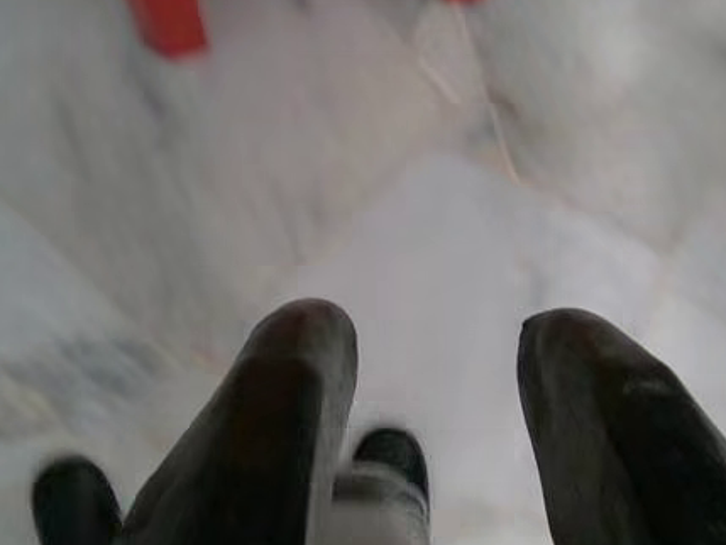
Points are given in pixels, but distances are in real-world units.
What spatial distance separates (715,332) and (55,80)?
68.0 cm

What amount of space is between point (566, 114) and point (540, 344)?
2.012ft

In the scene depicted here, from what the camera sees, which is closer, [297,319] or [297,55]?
[297,319]

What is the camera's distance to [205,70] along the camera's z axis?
0.66 metres

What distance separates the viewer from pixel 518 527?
62.5cm

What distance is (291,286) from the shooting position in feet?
2.12

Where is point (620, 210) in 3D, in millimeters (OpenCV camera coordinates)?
(249, -60, 648)

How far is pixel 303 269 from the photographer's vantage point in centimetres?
64.6

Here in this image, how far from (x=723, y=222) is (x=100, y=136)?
1.993ft

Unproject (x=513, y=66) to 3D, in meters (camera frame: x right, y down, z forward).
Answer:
(0.147, -0.201, 0.661)

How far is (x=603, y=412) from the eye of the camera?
69 mm

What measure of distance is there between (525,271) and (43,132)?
0.48 metres

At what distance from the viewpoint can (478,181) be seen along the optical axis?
652 mm

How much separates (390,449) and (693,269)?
0.34 m

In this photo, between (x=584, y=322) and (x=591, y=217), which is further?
(x=591, y=217)

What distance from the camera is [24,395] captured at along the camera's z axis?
2.096 ft

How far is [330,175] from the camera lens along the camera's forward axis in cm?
65.3

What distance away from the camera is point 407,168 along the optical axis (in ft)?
2.14

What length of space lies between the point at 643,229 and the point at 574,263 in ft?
0.25

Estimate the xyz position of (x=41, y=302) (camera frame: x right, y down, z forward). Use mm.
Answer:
(-299, 28, 645)

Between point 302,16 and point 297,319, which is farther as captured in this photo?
point 302,16
